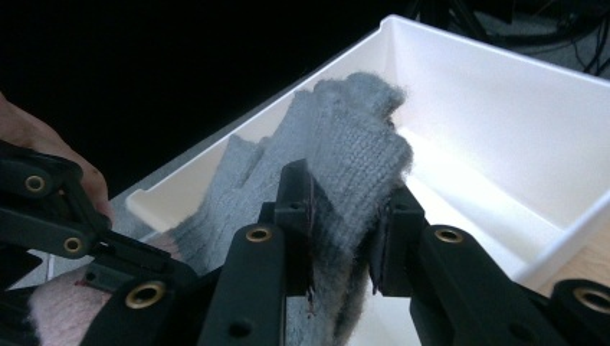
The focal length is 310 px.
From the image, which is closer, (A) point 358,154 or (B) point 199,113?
(A) point 358,154

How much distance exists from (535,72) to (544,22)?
1406 millimetres

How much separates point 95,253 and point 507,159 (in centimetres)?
30.7

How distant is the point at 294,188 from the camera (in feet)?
0.29

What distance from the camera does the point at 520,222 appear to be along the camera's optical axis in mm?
282

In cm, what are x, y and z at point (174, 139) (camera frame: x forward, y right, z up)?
(57.0, -23.7, 6.1)

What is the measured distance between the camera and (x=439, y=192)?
0.32 m

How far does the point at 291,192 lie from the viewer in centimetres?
8.6

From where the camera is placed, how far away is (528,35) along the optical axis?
1.26 metres

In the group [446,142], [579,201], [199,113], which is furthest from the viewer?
[199,113]

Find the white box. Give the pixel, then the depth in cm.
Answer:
(491,108), 25.6 cm

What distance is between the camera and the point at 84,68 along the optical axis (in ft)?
1.44

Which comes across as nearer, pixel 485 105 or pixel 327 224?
pixel 327 224

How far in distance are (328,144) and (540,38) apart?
5.152 feet

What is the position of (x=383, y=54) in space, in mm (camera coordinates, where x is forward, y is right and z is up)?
(304, 77, 115)

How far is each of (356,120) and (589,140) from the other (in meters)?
0.20

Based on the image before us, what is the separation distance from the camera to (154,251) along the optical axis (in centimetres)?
10.5

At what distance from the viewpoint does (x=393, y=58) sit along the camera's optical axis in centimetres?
31.1
